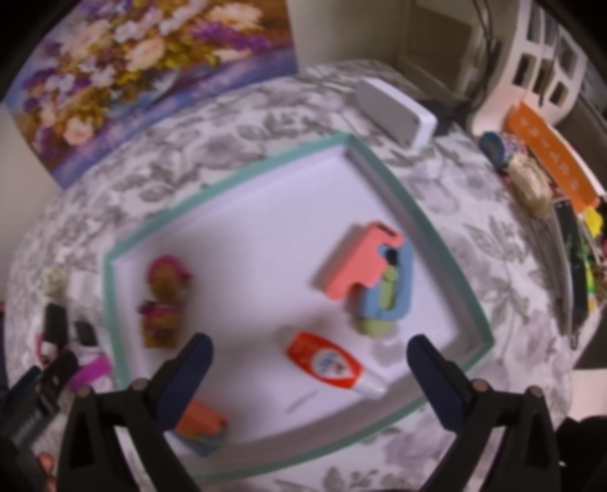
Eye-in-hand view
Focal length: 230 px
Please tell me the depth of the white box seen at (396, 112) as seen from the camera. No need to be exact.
0.20 m
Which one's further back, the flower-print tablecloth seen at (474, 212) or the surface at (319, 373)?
The flower-print tablecloth seen at (474, 212)
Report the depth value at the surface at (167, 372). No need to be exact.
0.07 m
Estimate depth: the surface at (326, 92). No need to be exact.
0.27 m
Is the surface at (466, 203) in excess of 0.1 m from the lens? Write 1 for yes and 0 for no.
1
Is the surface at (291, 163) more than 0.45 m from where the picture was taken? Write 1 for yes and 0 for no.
0
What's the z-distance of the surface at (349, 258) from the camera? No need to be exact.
0.16 m
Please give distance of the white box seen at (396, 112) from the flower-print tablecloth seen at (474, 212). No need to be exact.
0.14 m
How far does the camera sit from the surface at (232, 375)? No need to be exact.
0.16 m
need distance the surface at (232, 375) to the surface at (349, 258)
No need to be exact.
0.13 m
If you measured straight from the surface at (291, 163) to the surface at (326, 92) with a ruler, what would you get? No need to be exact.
0.18 m
